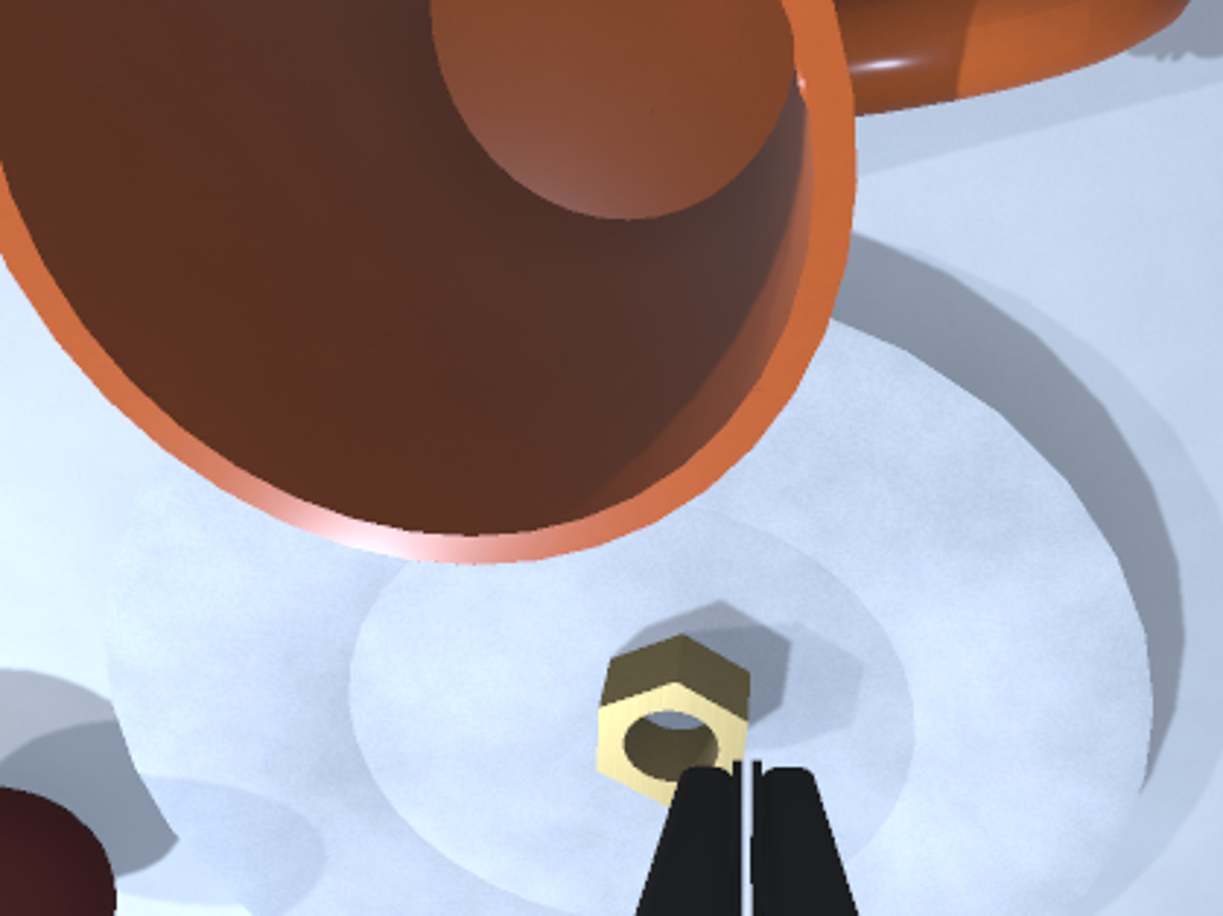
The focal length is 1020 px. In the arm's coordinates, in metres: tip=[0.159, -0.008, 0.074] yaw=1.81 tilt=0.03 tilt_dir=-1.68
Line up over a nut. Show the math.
Nut: pixel (669, 687)
Where the gripper would land: (762, 443)
Gap right in the picture ≈ -0.018 m
Gap up in the picture ≈ -0.052 m
Picture right, in the arm's axes = (cos(yaw), sin(yaw)) = (cos(1.81), sin(1.81)) = (-0.237, 0.972)
Picture up, in the arm's axes = (-sin(yaw), cos(yaw)) = (-0.972, -0.237)
Move = gap right × picture right + gap up × picture up = -0.018 × (-0.237, 0.972) + (-0.052) × (-0.972, -0.237) = (0.055, -0.005) m
New position = tip + move = (0.159, -0.008) + (0.055, -0.005) = (0.214, -0.013) m
Length of the move = √(0.055² + (-0.005)²) = 0.055 m
Lined up before moving (within 0.02 m)? 0.055 ≥ 0.02, so no
